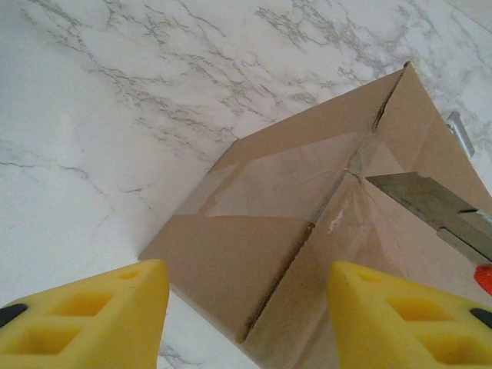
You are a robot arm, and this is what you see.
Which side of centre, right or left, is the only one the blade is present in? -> Right
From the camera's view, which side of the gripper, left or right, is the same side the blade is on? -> Right
